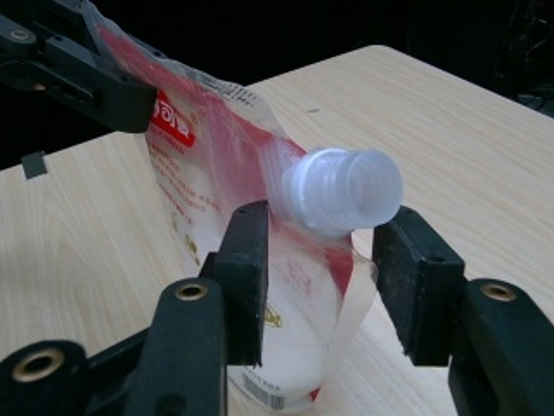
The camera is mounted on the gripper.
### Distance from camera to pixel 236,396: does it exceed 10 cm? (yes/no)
yes

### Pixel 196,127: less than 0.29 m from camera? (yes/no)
yes

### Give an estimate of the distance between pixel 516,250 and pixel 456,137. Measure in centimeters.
~16.1 cm

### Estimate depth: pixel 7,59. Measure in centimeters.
I'd estimate 13.2 cm.

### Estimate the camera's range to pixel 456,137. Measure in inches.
The camera is 16.4 in from pixel 456,137.

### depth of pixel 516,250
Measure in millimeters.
About 303 mm.

